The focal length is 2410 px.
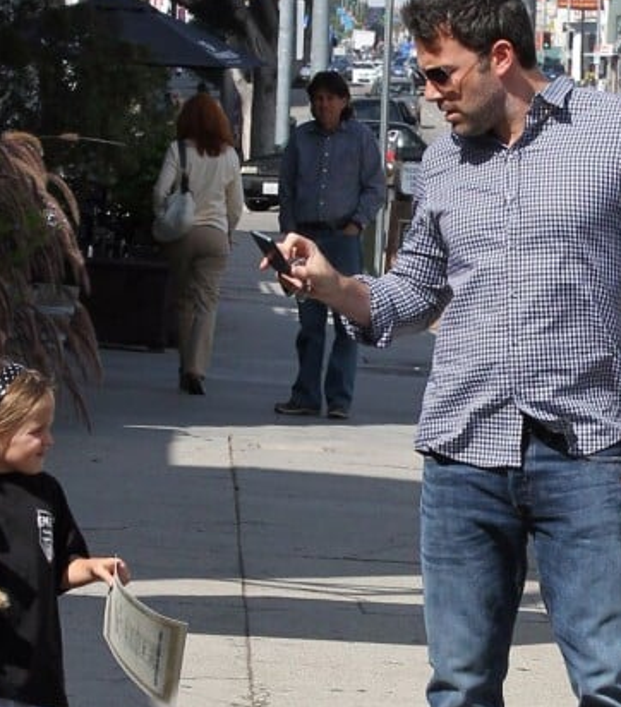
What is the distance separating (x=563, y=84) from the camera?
5.00m

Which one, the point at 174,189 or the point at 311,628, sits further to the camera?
the point at 174,189

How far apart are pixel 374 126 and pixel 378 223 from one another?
18375 mm

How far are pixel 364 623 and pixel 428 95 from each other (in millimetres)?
3596

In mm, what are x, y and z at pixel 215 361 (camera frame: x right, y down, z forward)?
(-658, 53, 16660)

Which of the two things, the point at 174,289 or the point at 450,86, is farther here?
the point at 174,289

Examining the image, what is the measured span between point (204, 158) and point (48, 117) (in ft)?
5.24

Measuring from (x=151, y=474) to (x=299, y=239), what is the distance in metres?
6.32

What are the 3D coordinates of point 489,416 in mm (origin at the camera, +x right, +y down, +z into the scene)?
(363, 127, 4884)

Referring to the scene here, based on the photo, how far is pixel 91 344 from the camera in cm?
1135

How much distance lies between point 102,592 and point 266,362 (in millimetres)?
8419

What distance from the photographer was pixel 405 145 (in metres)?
39.3

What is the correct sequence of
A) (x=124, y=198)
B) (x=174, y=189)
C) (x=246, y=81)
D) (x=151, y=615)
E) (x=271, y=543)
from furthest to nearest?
(x=246, y=81) → (x=124, y=198) → (x=174, y=189) → (x=271, y=543) → (x=151, y=615)

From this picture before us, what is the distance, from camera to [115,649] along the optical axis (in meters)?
4.78

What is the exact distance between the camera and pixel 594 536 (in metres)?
4.81

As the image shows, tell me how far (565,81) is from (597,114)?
0.43ft

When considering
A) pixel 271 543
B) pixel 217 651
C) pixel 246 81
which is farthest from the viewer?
pixel 246 81

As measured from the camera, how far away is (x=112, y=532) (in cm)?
960

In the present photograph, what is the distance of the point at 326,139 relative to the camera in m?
13.0

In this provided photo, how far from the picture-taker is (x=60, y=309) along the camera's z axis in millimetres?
11889

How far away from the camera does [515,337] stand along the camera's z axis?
487cm

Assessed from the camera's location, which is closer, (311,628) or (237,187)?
(311,628)

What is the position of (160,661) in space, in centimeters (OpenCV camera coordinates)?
(-30, 62, 481)
